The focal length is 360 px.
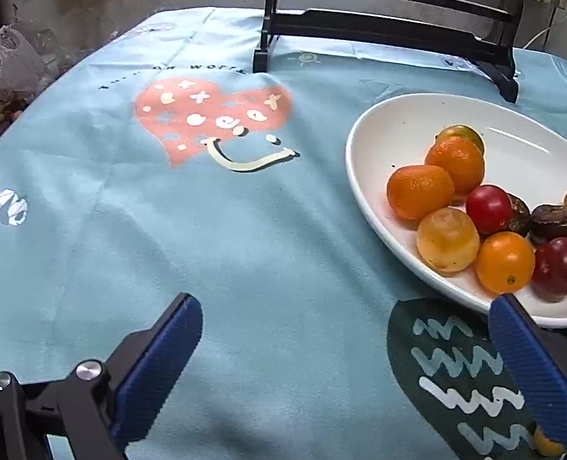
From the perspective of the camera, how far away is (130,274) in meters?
0.206

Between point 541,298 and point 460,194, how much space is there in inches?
3.72

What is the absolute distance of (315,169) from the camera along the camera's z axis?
27.6 centimetres

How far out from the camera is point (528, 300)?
0.188 meters

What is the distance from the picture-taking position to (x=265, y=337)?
0.186 m

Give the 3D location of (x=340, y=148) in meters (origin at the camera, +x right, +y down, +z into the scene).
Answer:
(0.048, -0.069, 0.297)

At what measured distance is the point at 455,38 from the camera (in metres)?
0.417

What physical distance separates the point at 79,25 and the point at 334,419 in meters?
1.364

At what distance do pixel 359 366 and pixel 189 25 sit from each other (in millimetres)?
568

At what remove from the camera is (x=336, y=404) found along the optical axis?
6.39 inches

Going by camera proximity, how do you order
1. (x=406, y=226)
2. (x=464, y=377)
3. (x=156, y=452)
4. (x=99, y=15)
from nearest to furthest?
(x=156, y=452)
(x=464, y=377)
(x=406, y=226)
(x=99, y=15)

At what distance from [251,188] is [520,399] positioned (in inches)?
8.77

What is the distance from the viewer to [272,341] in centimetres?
18.5

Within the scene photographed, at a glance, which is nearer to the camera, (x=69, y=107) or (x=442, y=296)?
(x=442, y=296)

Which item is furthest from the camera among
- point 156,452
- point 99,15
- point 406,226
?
point 99,15

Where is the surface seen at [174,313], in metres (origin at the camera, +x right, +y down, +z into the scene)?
(-0.033, 0.025, 0.105)

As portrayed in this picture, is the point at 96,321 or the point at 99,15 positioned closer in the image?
the point at 96,321

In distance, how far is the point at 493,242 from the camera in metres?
0.182

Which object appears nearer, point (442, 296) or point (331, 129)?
point (442, 296)

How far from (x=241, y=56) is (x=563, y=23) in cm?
114.0

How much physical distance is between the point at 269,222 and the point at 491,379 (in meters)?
0.168

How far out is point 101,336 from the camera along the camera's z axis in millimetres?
179

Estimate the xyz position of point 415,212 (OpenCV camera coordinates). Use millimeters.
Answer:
(82, -10, 214)
